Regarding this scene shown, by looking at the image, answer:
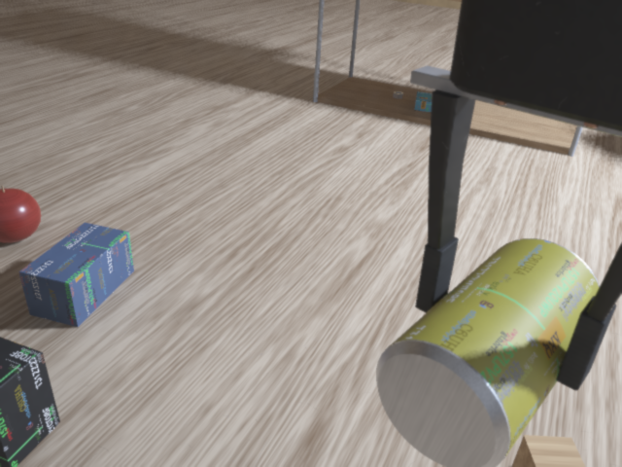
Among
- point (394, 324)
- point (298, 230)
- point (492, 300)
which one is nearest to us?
point (492, 300)

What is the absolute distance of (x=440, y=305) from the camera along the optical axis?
26.3cm

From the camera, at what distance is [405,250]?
86.7cm

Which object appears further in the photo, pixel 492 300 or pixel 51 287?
pixel 51 287

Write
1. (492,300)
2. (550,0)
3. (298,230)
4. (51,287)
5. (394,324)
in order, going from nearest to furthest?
(550,0), (492,300), (51,287), (394,324), (298,230)

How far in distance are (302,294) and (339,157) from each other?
1.619ft

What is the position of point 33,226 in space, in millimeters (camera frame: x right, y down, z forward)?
(-409, -11, 806)

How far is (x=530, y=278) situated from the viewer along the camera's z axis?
26.8 cm

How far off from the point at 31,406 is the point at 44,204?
50.5 cm

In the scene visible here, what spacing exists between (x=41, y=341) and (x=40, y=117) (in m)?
0.802

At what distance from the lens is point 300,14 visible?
267.0cm

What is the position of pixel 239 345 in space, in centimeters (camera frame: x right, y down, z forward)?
(-8.6, 13.5, 65.9)

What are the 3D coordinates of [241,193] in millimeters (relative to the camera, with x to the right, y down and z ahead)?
(-127, -74, 1003)

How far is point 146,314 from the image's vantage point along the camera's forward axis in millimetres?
697

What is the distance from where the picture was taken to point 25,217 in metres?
0.790

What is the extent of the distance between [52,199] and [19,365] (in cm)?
52.0

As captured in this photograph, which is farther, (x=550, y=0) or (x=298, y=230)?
(x=298, y=230)

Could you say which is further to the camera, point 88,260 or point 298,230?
point 298,230

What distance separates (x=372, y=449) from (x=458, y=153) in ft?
1.267

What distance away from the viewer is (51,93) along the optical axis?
1.417 m

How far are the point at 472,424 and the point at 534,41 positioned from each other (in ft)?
0.490

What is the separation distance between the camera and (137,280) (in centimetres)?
75.8

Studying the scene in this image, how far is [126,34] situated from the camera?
2.058 metres
